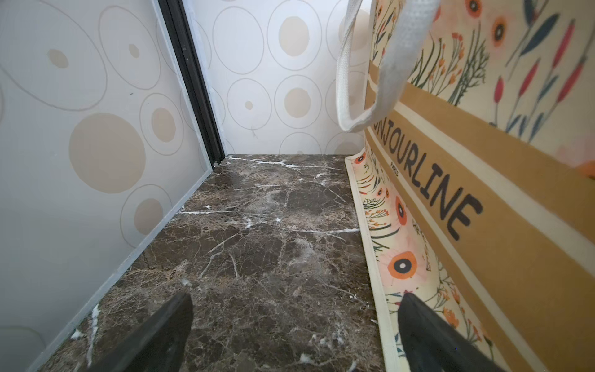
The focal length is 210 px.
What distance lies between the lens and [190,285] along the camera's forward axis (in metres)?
0.23

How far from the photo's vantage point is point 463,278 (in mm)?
139

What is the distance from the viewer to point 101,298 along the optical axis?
0.749 feet

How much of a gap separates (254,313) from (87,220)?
0.25m

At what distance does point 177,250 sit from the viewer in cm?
27.4

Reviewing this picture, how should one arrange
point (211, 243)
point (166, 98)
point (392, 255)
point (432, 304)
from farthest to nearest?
point (166, 98) > point (211, 243) > point (392, 255) > point (432, 304)

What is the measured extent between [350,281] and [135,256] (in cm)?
32.9

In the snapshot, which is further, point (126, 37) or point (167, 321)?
point (126, 37)

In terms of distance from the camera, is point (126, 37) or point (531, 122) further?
point (126, 37)

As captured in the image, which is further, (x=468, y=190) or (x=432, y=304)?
(x=432, y=304)

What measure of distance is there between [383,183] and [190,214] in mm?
294

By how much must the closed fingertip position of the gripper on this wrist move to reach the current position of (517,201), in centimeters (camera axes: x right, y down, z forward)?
(11.0, -4.4, 0.7)

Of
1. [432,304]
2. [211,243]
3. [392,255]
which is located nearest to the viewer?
[432,304]

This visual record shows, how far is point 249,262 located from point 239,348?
84mm

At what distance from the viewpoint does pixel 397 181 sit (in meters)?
0.23

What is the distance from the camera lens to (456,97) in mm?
137

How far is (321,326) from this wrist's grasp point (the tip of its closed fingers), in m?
0.12

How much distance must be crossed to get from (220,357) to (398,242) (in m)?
0.20

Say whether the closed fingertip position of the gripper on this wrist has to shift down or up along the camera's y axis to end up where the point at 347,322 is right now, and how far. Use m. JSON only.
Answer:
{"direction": "down", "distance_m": 0.065}

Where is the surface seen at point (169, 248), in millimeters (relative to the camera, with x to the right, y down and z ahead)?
(-168, 78, 279)

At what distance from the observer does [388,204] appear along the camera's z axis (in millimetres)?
273

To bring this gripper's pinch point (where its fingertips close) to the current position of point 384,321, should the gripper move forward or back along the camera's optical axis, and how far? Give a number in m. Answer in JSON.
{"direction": "forward", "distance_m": 0.091}

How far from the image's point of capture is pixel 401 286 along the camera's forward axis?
204 mm

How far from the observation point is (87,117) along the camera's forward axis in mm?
268

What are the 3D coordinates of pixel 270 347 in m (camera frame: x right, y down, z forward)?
(-0.021, 0.130, 0.179)

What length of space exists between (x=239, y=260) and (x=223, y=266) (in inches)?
0.78

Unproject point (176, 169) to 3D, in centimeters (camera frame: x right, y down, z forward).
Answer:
(-24.0, -3.2, 42.2)
